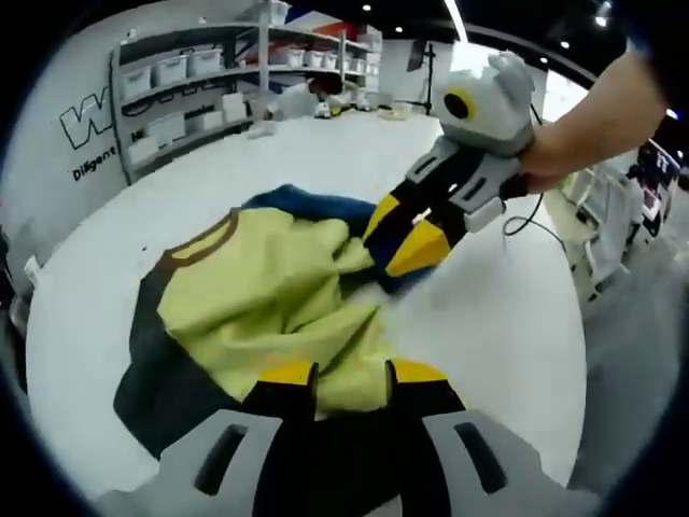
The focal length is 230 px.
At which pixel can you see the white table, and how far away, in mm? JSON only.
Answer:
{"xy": [486, 312], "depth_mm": 188}

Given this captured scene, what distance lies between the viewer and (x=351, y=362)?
147 mm

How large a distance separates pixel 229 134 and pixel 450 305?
9.230 ft

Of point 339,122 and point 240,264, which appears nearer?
point 240,264

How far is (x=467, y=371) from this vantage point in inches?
5.80

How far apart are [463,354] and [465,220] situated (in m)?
0.107

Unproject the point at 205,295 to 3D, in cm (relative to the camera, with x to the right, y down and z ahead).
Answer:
(-13.9, 3.6, 18.7)

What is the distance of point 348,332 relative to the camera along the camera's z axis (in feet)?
0.482

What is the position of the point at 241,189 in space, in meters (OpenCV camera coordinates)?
(-0.198, -0.128, 0.375)

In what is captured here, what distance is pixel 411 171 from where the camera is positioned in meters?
0.191

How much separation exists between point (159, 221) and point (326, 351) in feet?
1.280

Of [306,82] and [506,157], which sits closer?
[506,157]

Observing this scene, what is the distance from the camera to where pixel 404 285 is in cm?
21.5

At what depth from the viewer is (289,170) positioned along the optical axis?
1.435 feet

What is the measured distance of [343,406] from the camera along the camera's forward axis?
0.124 metres

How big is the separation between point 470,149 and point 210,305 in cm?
26.9

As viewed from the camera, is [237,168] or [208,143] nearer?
[237,168]

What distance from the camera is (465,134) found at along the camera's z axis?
0.147 metres
